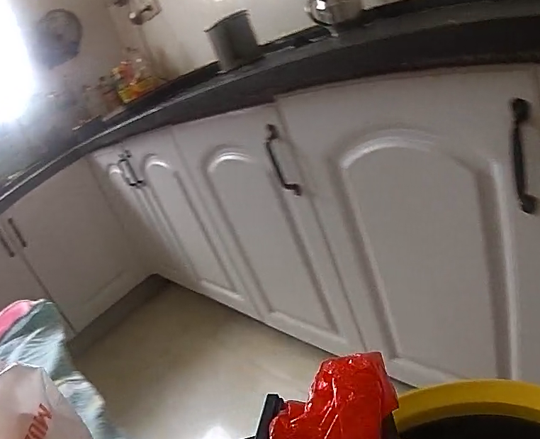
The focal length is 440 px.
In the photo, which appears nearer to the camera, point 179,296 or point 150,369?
point 150,369

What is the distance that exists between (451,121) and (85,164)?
1503 millimetres

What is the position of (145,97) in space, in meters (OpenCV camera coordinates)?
(-0.379, -0.378, 1.254)

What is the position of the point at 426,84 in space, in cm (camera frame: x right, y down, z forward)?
(16.5, -15.3, 44.0)

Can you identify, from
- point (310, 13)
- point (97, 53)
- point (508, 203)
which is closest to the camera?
point (508, 203)

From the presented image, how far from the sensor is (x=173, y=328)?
1.546 meters

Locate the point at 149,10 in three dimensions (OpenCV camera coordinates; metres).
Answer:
(-0.571, -0.984, 1.806)

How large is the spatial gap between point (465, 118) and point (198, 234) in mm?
874

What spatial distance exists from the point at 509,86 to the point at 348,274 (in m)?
0.457

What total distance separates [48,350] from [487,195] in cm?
57.9

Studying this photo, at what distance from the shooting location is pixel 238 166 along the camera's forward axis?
0.831 m

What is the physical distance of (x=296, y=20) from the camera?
1.261 meters

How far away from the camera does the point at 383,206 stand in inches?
23.42

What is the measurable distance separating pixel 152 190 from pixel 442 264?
931 millimetres

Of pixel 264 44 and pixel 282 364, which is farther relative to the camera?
pixel 264 44

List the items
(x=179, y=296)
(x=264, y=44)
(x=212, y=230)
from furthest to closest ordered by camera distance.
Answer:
(x=179, y=296)
(x=264, y=44)
(x=212, y=230)

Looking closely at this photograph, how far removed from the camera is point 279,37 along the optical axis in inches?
53.08

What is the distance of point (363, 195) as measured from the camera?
615 millimetres

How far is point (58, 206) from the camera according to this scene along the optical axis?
5.145 feet

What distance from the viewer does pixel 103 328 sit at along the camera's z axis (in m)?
1.709

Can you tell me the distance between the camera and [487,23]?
0.331m

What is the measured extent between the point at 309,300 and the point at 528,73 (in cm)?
67.8
